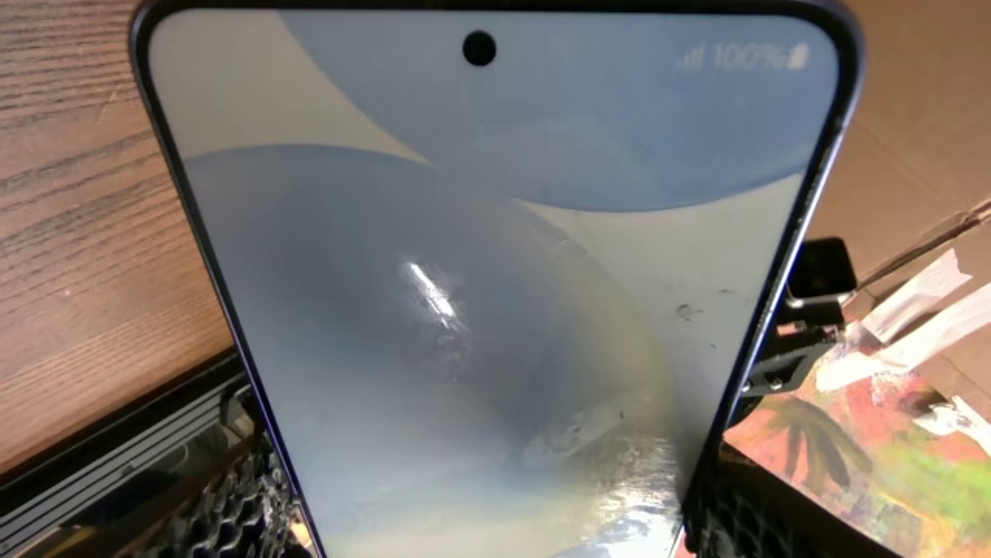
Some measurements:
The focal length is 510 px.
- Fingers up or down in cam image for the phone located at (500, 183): Up.
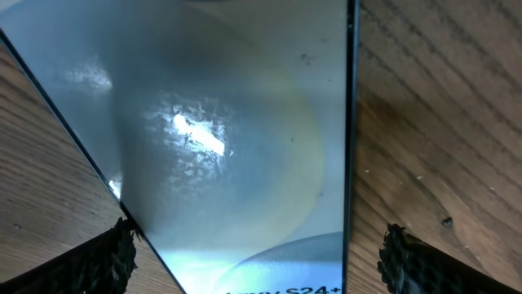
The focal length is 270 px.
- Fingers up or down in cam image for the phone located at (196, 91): Up.
